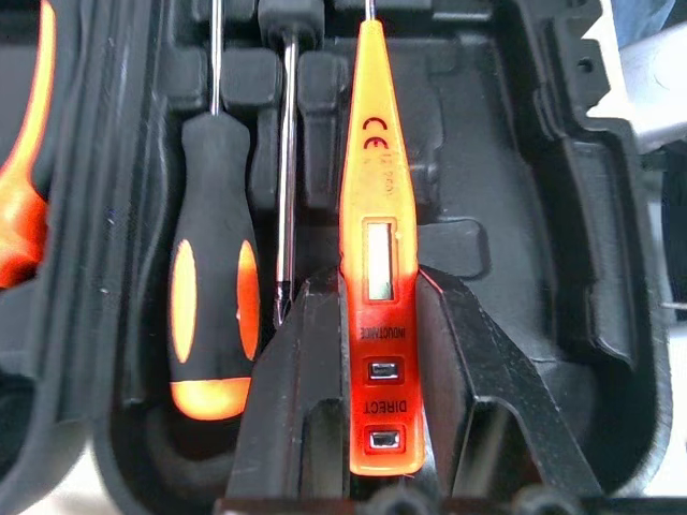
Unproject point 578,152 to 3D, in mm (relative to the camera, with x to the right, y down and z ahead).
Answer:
(67, -31, 122)

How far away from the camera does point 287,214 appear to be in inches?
4.55

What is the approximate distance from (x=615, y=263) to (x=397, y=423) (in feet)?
0.238

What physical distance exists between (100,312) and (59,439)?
0.095 ft

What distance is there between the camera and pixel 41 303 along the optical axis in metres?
0.099

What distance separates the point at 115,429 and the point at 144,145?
7.2 centimetres

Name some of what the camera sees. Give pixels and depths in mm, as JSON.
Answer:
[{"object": "red screwdriver", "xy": [378, 247], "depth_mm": 90}]

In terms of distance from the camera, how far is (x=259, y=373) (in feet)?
0.212

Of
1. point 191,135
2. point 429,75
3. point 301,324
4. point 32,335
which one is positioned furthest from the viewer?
point 429,75

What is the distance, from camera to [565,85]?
0.402 ft

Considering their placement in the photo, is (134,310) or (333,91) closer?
(134,310)

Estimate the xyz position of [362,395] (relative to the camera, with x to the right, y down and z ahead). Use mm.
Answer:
(4, 28, 88)

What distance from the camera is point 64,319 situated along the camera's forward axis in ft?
0.322

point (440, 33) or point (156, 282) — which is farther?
point (440, 33)

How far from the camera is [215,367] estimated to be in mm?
99

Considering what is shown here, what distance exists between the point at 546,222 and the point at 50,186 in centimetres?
14.1

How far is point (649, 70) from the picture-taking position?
0.305 m

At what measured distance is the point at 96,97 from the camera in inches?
4.49
